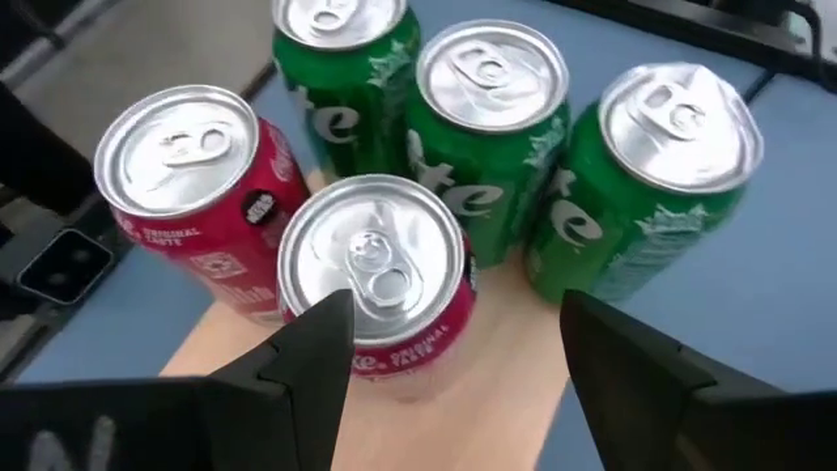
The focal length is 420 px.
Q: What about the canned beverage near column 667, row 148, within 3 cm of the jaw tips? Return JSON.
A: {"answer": false}
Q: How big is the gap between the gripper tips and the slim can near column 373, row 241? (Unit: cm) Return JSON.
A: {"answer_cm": 3.4}
